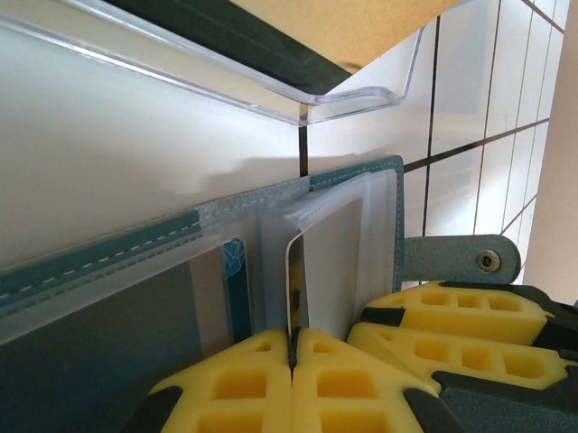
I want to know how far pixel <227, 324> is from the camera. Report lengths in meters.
0.085
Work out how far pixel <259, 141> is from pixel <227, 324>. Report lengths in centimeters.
4.8
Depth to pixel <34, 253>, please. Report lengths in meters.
0.062
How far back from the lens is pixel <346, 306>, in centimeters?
12.4
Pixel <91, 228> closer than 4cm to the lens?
No
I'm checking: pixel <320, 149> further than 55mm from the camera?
Yes
